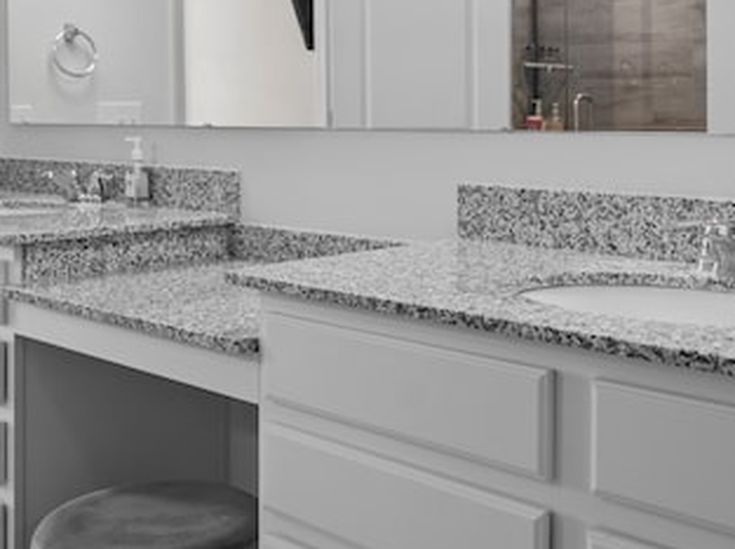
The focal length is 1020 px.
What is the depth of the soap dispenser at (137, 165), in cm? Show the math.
Edges: (137, 136), (137, 202)
True size ≈ 16.6 cm
Size in the image = 202 - 136 = 66 px
Depth = focal length · true size / size in the image = 1020 · 16.6 / 66 = 256.5 cm
